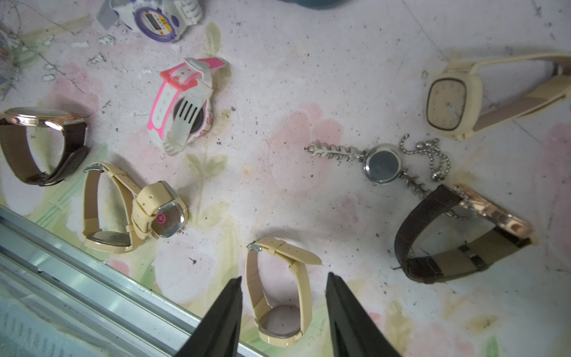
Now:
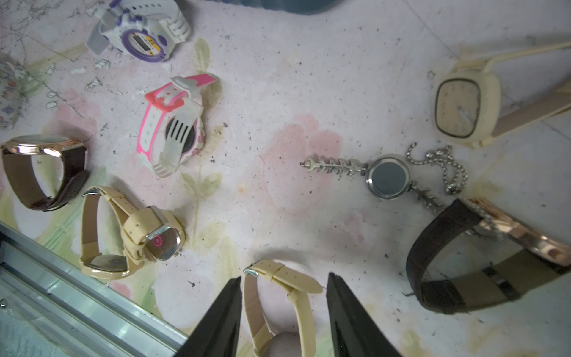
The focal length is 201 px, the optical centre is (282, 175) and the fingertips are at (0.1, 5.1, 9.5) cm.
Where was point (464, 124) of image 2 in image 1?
[451, 119]
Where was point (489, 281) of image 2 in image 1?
[463, 255]
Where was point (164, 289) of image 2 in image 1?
[165, 266]
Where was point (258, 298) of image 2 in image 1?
[258, 274]
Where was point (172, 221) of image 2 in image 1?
[179, 198]
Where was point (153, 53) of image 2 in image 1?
[163, 33]
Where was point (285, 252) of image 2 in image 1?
[285, 231]
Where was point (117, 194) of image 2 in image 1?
[119, 172]
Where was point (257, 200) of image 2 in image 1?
[261, 182]
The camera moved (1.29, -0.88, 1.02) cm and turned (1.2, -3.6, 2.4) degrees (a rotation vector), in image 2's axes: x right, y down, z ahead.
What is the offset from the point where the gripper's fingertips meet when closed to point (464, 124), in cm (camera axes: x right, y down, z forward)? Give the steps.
Match in image 1: (451, 119)
Lens distortion: small
Without the rotation = (451, 119) rotated by (-1.2, 3.6, -2.4) degrees = (470, 113)
Parallax in y = 113 - 124 = -11 px
Pixels from centre = 113 - 175 = -62 px
Depth = (focal length · move down - pixels from centre · move ahead) / parallax = (201 · (-0.88) - (-62) · 1.02) / (-11) = (-176.88 - (-63.24)) / (-11) = -113.64 / (-11) = 10.3 cm
Right of the camera ≈ 9.4 cm
Down from the camera ≈ -2.4 cm
Offset = (right, down, depth) - fingertips = (9.4, -2.4, 10.3) - (0.1, 5.1, 9.5) = (9.3, -7.5, 0.8) cm
Between the fingers? no
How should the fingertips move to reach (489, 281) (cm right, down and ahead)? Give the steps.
Match in image 1: (463, 255)
Lens distortion: small
Without the rotation = (463, 255) rotated by (-1.2, 3.6, -2.4) degrees = (493, 257)
Parallax in y = 257 - 281 = -24 px
Pixels from centre = 257 - 175 = 82 px
Depth = (focal length · move down - pixels from centre · move ahead) / parallax = (201 · (-0.88) - 82 · 1.02) / (-24) = (-176.88 - 83.64) / (-24) = -260.52 / (-24) = 10.9 cm
Right of the camera ≈ 11.3 cm
Down from the camera ≈ 5.4 cm
Offset = (right, down, depth) - fingertips = (11.3, 5.4, 10.9) - (0.1, 5.1, 9.5) = (11.2, 0.3, 1.4) cm
Between the fingers? no
